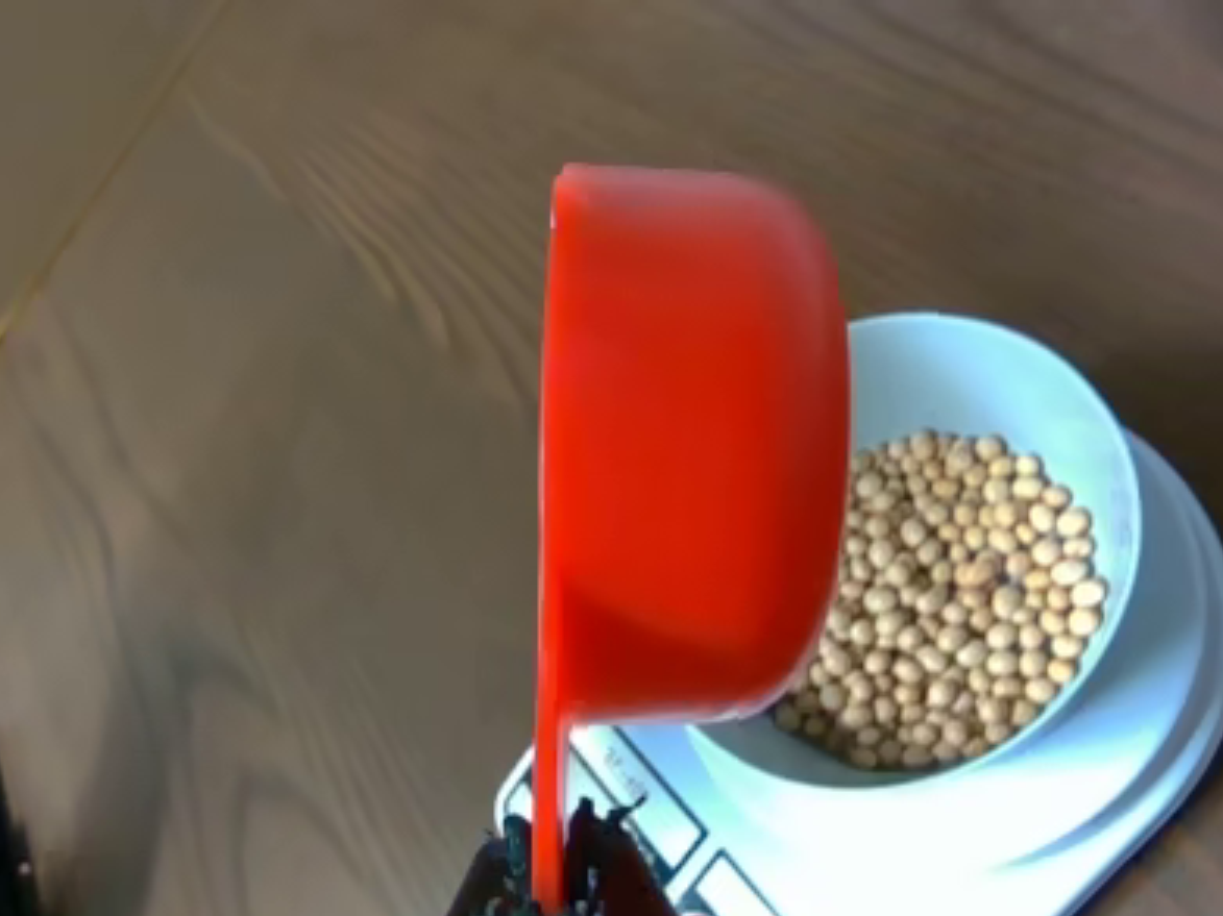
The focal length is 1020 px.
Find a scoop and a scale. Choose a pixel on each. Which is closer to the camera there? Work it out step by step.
Scoop: pixel (695, 411), depth ≈ 9.0 cm
Scale: pixel (1055, 811), depth ≈ 23.7 cm
Comparison: 9.0 < 23.7
Closer: scoop
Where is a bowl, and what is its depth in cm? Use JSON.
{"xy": [952, 373], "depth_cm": 25.2}
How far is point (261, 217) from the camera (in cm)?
65.3
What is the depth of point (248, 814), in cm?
46.8
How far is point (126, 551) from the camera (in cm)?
61.6
